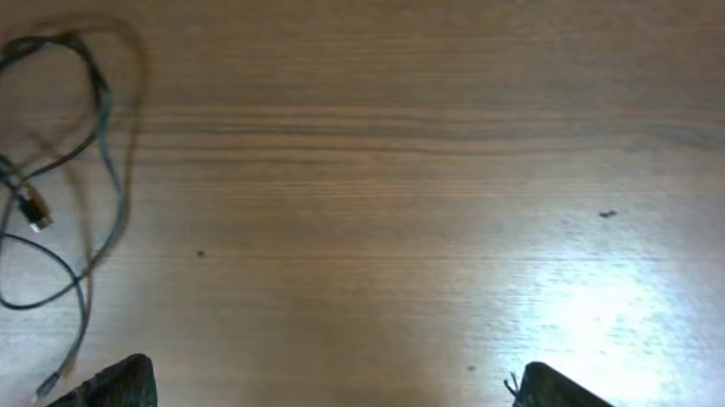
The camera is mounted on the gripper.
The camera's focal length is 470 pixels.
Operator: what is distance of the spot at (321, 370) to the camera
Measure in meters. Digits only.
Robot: 0.357
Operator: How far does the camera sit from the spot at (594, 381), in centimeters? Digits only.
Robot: 34.8
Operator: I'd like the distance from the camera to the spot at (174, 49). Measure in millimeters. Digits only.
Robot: 285
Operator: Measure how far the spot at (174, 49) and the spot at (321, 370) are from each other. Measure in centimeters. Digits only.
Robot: 24.9
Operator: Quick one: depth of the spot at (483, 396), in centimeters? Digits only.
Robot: 35.8
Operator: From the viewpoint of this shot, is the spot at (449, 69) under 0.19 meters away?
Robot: No
